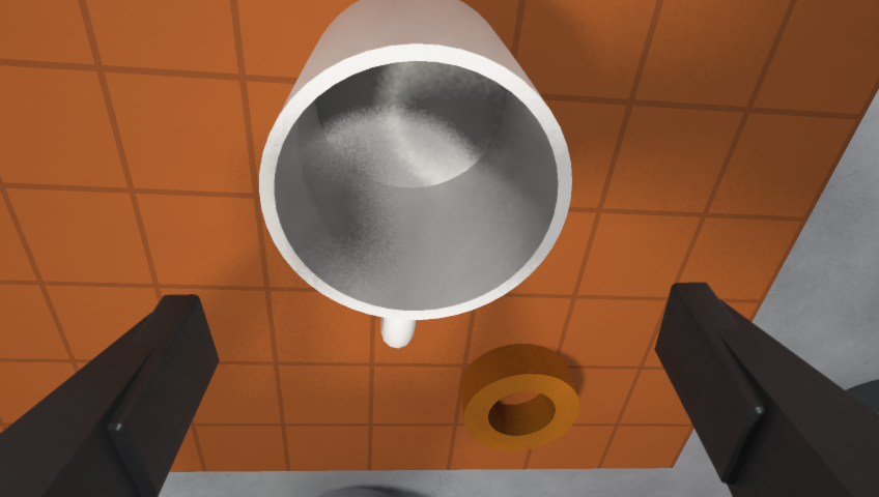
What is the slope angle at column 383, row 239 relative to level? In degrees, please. roughly 89°
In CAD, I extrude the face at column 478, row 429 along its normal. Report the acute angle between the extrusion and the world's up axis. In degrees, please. roughly 0°
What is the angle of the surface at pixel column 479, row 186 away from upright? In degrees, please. roughly 1°
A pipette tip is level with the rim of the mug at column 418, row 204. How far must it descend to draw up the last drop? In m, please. roughly 0.068 metres
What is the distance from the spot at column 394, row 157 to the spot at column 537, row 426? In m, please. roughly 0.154 metres
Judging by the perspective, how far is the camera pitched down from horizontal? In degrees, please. roughly 55°
